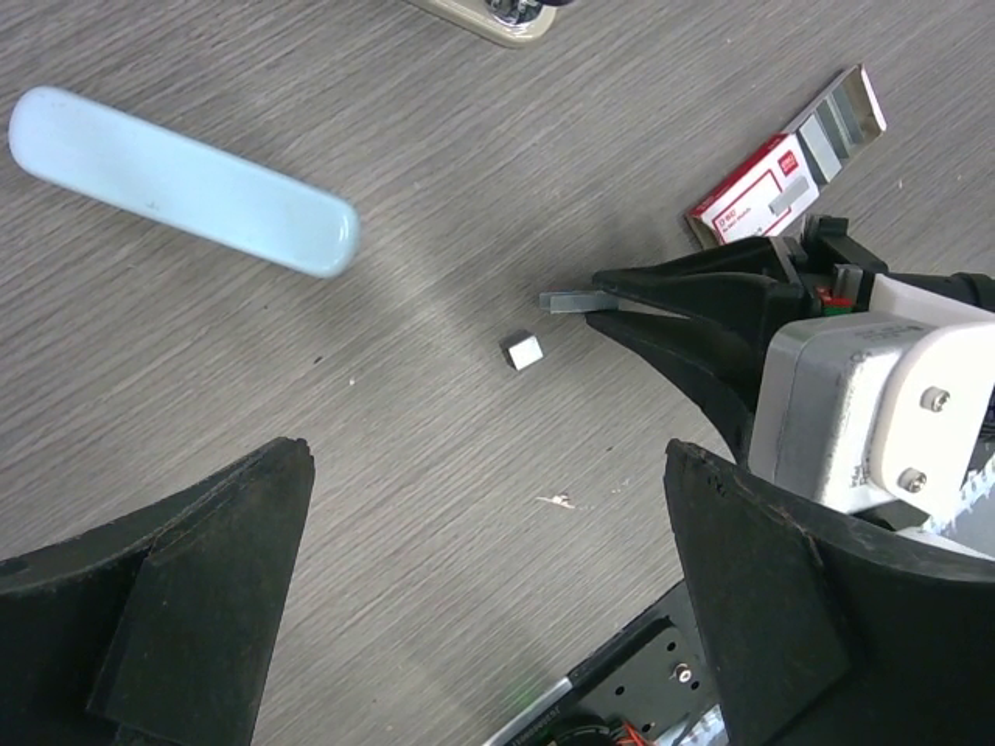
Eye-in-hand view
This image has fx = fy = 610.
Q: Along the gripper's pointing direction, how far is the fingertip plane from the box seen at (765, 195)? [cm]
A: 18.3
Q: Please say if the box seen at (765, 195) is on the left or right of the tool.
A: right
